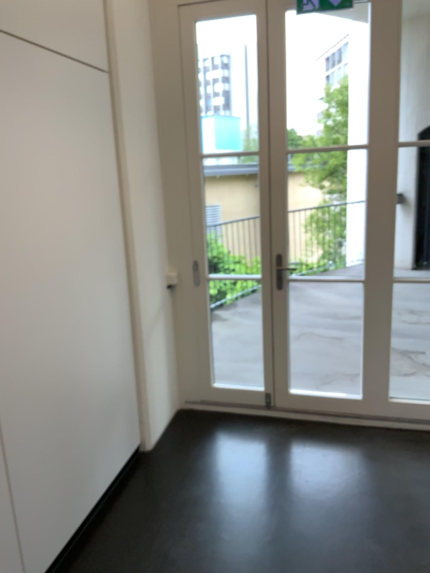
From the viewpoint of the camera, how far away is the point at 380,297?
2.90 metres

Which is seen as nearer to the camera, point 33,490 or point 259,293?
point 33,490

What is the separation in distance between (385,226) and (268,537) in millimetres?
1765

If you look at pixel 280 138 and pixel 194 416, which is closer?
pixel 280 138

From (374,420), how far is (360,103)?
1925 mm

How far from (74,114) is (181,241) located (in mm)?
1189

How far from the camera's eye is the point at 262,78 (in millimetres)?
2799

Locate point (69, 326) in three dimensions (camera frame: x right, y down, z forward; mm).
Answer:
(-635, 205, 2123)

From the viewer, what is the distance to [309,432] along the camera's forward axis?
3041mm

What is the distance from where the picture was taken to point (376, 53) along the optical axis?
263cm

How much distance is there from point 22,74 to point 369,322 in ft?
7.40

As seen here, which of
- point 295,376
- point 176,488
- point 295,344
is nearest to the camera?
point 176,488

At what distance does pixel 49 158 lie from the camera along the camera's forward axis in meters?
1.95

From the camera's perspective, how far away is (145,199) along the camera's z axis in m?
2.89

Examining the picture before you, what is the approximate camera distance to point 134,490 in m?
2.56

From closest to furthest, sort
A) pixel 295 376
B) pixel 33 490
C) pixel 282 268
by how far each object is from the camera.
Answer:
pixel 33 490, pixel 282 268, pixel 295 376

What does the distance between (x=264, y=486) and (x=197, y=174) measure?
1.86 m

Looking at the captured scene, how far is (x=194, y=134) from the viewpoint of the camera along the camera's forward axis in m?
3.00

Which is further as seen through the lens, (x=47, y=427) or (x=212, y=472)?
(x=212, y=472)

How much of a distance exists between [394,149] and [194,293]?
1.50 meters

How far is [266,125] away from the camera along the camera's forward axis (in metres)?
2.84

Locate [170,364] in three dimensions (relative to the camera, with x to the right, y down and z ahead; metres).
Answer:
(-0.30, 0.58, 3.30)

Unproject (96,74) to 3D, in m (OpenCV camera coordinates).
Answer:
(-0.57, -0.99, 2.32)
